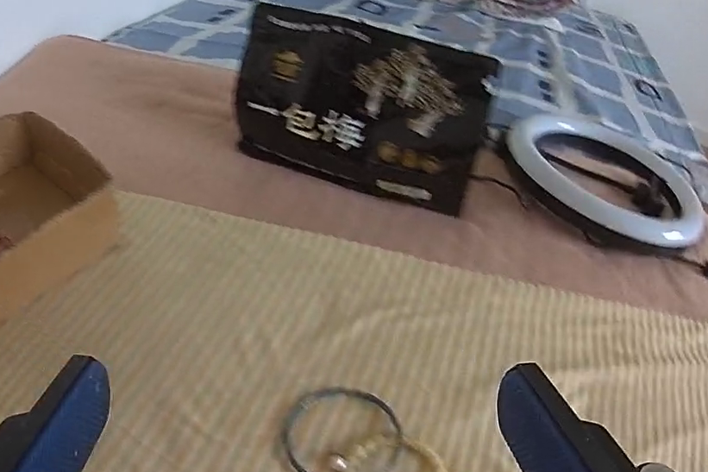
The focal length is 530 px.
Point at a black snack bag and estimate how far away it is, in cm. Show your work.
Position in the image: (372, 110)
Opposite edges: (339, 182), (382, 28)
Size in the image = √((382 − 339)² + (182 − 28)²) = 160 px
Real size ≈ 14.6 cm
Depth = focal length × real size / size in the image = 530 × 14.6 / 160 = 48.4 cm
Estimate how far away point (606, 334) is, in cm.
36.6
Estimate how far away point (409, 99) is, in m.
0.45
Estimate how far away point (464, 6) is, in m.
1.08
